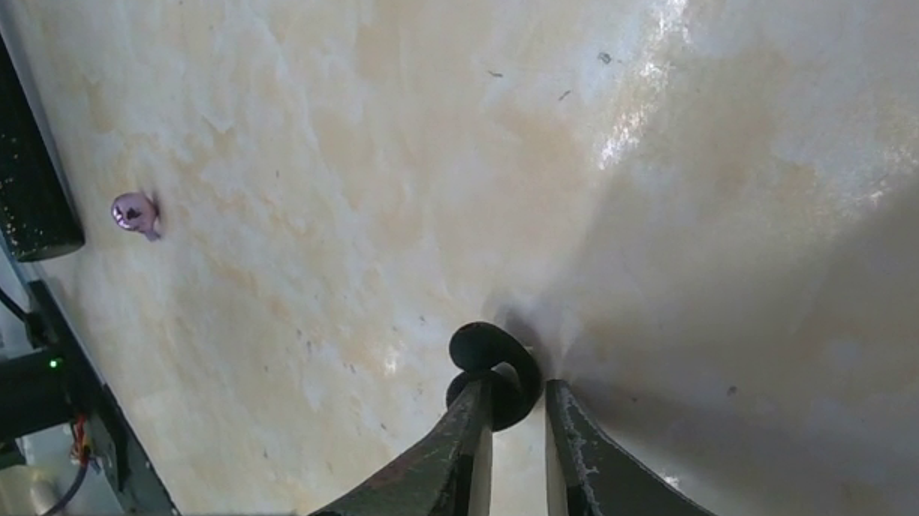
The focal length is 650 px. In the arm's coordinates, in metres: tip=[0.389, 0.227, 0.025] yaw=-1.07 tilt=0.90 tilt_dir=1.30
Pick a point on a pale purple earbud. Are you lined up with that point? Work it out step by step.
Pale purple earbud: pixel (132, 207)
Spot straight below the gripper: (528, 388)
Error right in the image ≈ -0.254 m
Error up in the image ≈ 0.015 m
Image right, in the arm's axes = (cos(yaw), sin(yaw)) = (cos(-1.07), sin(-1.07)) = (0.480, -0.877)
Image up, in the arm's axes = (-sin(yaw), cos(yaw)) = (0.877, 0.480)
Move = error right × image right + error up × image up = -0.254 × (0.480, -0.877) + 0.015 × (0.877, 0.480) = (-0.109, 0.230) m
Target = tip + move = (0.389, 0.227) + (-0.109, 0.230) = (0.280, 0.457) m
Distance to move = √((-0.109)² + 0.230²) = 0.255 m
Lined up (within 0.02 m)? 0.255 ≥ 0.02, so no
